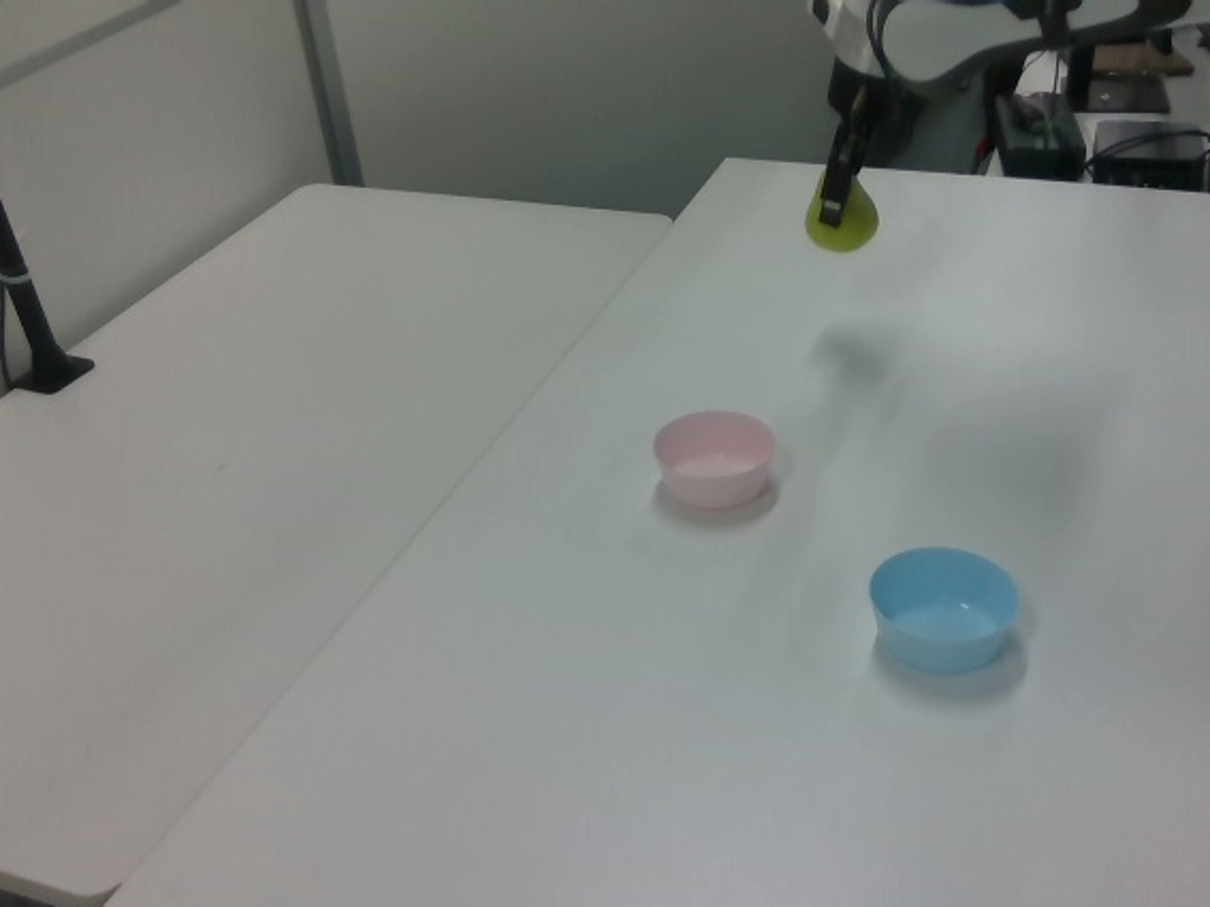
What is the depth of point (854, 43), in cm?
120.2
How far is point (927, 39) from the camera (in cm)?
105.6
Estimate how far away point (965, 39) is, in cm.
104.4
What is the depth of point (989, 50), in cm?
104.3
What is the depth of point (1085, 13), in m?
0.988
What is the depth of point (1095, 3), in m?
0.980
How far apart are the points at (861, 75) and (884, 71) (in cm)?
3.8
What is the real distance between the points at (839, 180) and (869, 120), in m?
0.063
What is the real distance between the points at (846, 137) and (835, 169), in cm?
3.4
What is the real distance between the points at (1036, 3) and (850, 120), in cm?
28.1
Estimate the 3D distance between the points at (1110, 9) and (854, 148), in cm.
33.6
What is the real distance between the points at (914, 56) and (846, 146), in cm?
20.5
